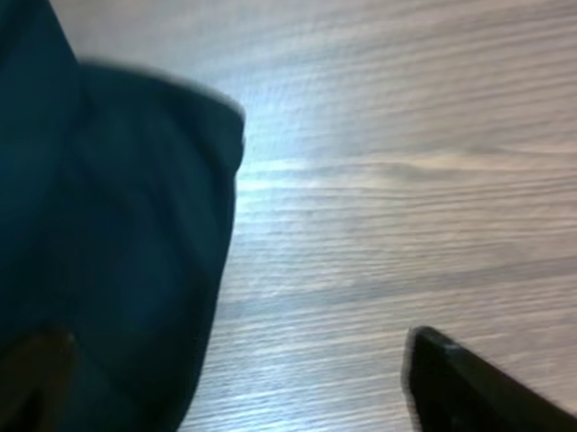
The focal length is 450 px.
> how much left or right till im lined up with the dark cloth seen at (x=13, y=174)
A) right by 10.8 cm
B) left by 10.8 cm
B)
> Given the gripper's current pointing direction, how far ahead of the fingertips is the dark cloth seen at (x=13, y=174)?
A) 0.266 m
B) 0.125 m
B)
